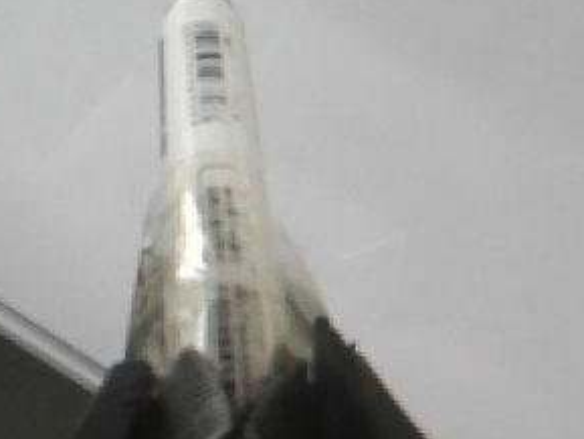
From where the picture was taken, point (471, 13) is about 0.343m away.
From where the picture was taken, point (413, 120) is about 0.367m away.
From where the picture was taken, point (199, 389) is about 0.103m away.
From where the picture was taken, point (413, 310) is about 0.401m away.
